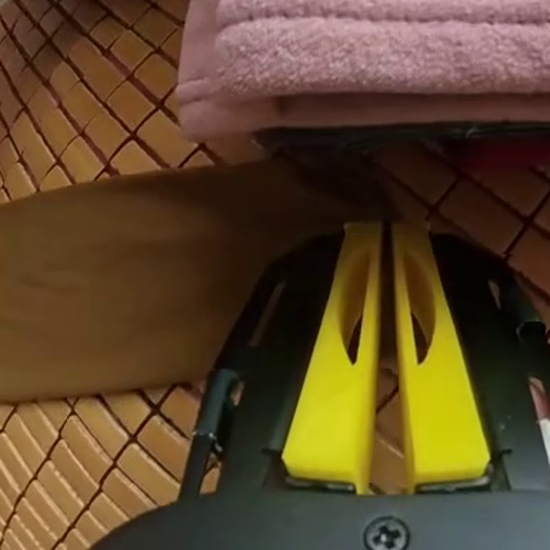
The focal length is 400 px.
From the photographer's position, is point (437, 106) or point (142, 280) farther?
point (142, 280)

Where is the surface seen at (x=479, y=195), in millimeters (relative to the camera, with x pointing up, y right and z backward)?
(31, 81, -143)

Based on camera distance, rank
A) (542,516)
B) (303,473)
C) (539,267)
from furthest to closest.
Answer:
(539,267) → (303,473) → (542,516)

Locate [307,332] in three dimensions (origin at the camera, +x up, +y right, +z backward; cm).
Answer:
(-1.2, 0.7, -8.5)

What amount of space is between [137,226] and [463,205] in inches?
5.69

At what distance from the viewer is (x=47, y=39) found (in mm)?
251

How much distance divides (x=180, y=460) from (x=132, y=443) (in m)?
0.027

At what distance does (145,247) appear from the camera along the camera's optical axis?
0.602 ft

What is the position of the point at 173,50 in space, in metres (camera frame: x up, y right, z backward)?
(0.120, -0.063, -0.203)

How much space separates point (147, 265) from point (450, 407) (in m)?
0.150

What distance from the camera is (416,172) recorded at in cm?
15.3

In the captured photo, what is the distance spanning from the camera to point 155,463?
0.181 m

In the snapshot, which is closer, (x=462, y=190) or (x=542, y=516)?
(x=542, y=516)

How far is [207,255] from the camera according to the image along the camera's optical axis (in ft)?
0.572

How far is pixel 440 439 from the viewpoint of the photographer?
0.061 metres

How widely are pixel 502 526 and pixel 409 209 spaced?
0.129 meters

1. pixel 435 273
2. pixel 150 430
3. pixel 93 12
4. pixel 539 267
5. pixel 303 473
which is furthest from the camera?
pixel 93 12

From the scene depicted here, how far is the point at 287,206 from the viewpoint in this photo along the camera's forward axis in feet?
0.542

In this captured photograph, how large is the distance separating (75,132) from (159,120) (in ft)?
0.209

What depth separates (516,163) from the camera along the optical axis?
135 mm

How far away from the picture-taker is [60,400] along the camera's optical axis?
20.4cm

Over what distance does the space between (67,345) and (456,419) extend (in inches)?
7.50
